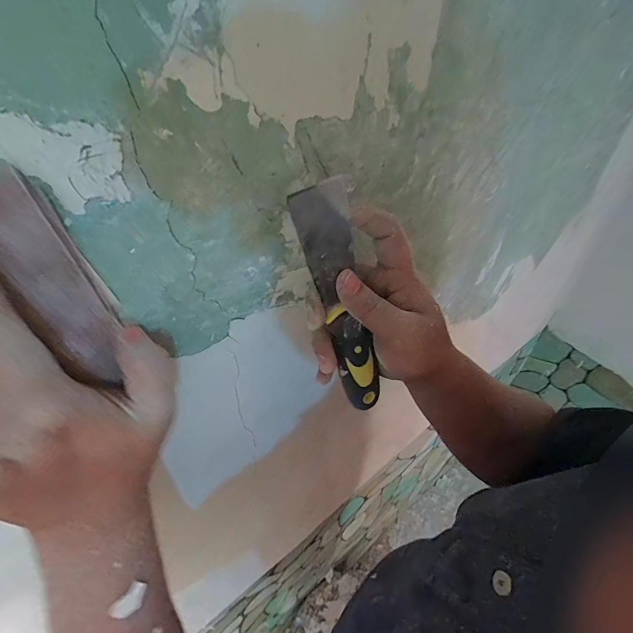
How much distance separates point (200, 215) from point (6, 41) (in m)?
0.097

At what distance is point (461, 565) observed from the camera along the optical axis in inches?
9.18

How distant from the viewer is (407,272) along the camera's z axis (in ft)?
0.814

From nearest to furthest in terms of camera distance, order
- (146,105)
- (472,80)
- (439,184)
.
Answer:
(146,105) → (472,80) → (439,184)

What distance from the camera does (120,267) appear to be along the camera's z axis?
0.190 meters

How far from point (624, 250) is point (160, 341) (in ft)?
3.340

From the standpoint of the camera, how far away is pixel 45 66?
131 millimetres

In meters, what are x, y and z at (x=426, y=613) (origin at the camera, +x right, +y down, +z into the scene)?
(0.069, 0.186, 0.226)

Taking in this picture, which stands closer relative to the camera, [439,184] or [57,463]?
[57,463]

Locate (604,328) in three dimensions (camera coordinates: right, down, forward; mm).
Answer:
(827, 36, 1034)

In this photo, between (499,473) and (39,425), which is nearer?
(39,425)

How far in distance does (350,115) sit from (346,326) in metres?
0.138

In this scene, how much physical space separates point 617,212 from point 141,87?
0.916 m

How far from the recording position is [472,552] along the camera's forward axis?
234mm

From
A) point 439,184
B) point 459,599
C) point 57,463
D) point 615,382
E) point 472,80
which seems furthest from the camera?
point 615,382

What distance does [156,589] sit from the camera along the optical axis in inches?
8.84

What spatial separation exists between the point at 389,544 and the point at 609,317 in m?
1.253

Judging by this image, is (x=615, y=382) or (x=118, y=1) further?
(x=615, y=382)

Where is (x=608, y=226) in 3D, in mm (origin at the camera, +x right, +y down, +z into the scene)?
(629, -193, 776)

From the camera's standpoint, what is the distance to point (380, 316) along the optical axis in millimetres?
241

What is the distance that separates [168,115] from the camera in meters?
0.163

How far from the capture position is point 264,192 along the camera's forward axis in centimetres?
21.9

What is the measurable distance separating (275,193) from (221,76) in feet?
0.227
